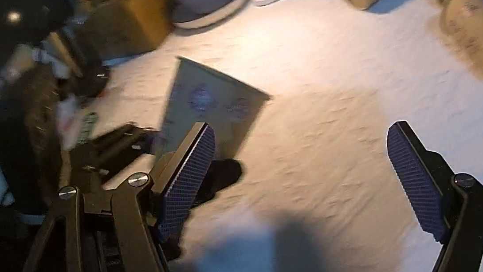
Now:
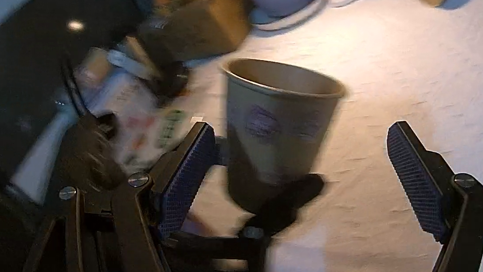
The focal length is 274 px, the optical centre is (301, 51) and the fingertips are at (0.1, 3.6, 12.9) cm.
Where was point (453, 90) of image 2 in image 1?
[370, 109]
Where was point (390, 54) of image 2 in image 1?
[303, 62]
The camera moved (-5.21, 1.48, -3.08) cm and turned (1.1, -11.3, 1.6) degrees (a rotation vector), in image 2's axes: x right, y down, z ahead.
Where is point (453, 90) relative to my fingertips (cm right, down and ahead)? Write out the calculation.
In image 1: (370, 109)
Lens distortion: too large to triangulate
Depth by eye: about 26.4 cm
Right of the camera: about 16.7 cm
Down from the camera: about 4.3 cm
Offset = (right, down, depth) - fingertips = (16.7, 4.3, 26.4) - (0.1, 3.6, 12.9) = (16.6, 0.7, 13.5) cm
Between the fingers? no
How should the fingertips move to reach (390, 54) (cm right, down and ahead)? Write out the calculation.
In image 1: (303, 62)
Lens distortion: too large to triangulate
Depth by eye: about 36.4 cm
Right of the camera: about 12.2 cm
Down from the camera: about 0.4 cm
Offset = (right, down, depth) - fingertips = (12.2, 0.4, 36.4) - (0.1, 3.6, 12.9) = (12.1, -3.2, 23.5) cm
Between the fingers? no
